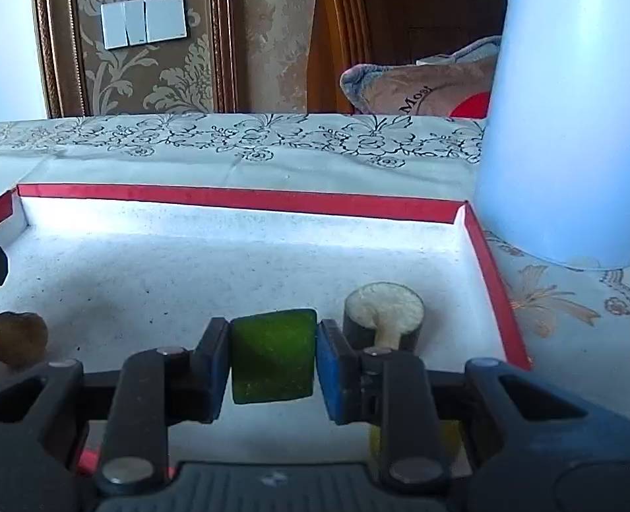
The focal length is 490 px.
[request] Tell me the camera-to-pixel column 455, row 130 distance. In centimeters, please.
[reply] approx. 51.9 centimetres
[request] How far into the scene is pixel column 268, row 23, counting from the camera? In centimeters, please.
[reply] approx. 106.5 centimetres
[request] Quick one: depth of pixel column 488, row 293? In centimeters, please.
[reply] approx. 23.4 centimetres
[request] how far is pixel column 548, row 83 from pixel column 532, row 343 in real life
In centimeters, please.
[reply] approx. 15.6 centimetres
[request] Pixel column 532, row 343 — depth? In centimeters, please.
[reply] approx. 23.4 centimetres
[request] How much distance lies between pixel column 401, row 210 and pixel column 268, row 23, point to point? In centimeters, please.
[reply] approx. 94.3 centimetres
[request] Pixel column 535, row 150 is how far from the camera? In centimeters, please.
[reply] approx. 28.7 centimetres
